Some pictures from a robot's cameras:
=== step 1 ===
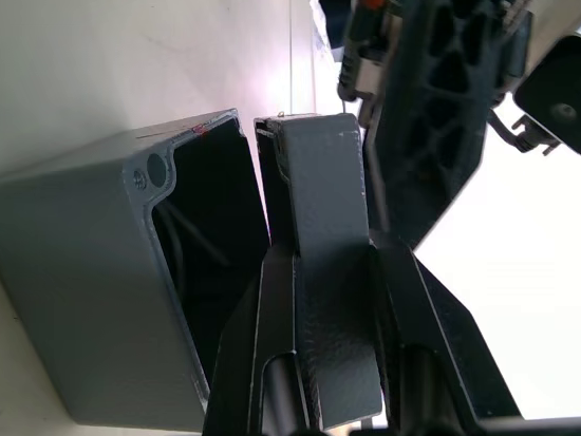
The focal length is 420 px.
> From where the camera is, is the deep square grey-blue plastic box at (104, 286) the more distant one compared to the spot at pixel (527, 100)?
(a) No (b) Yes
a
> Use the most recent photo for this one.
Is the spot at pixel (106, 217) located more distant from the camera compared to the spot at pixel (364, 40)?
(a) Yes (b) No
b
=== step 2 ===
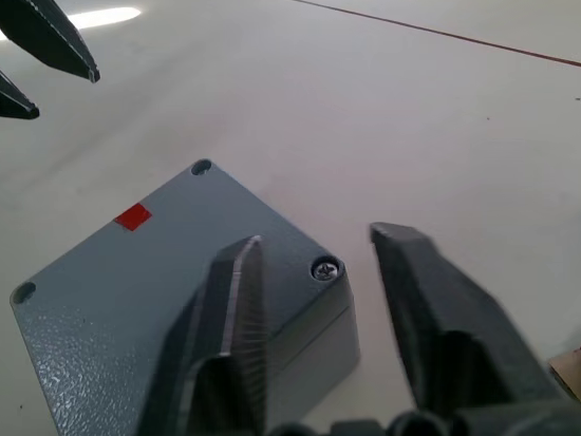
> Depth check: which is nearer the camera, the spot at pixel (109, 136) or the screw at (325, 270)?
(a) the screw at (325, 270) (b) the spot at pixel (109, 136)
a
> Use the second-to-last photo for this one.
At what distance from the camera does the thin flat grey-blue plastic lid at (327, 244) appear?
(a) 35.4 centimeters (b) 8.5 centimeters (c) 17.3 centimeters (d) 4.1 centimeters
b
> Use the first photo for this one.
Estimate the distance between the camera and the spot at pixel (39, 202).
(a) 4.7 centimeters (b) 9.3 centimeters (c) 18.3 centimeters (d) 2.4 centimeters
b
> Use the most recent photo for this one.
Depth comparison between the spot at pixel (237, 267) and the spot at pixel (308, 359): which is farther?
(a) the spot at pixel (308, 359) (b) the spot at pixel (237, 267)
a
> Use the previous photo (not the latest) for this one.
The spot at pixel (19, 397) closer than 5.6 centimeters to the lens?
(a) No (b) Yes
a
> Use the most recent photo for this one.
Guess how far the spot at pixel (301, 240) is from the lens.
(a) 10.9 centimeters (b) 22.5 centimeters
a
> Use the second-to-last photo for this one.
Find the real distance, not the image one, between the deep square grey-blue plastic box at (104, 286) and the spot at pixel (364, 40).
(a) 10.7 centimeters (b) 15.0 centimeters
a
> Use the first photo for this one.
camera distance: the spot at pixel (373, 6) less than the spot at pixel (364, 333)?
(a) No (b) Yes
a
